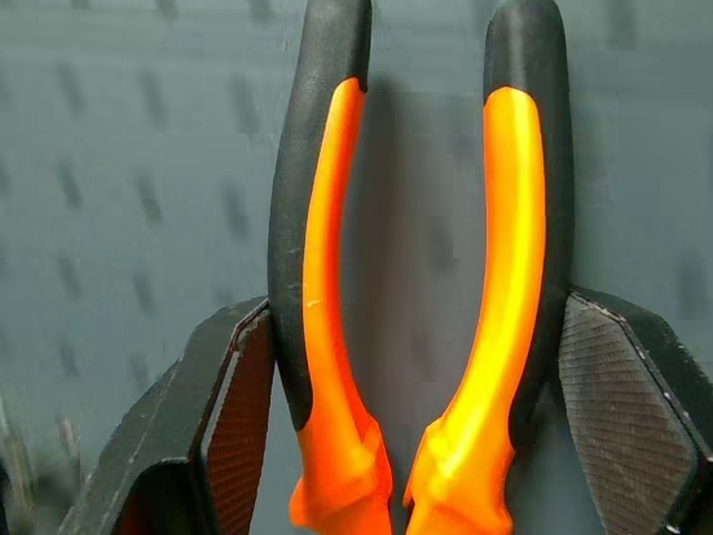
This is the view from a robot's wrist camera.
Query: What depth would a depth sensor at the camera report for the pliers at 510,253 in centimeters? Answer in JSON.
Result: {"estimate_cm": 9}
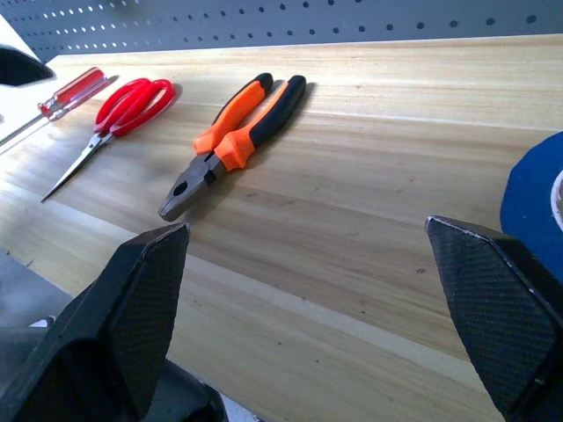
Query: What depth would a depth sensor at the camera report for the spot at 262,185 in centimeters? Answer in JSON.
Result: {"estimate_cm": 23}
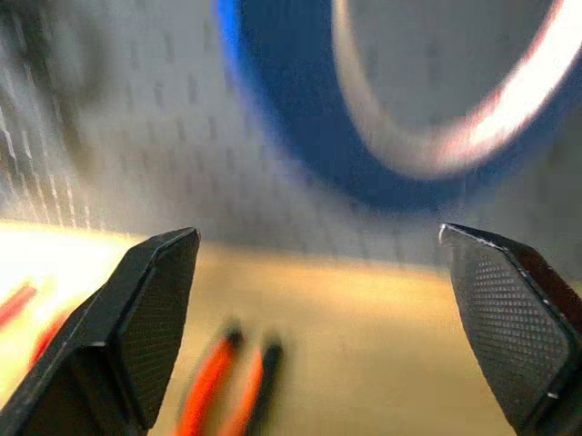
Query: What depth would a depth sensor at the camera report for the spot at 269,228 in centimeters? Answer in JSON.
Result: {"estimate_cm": 31}
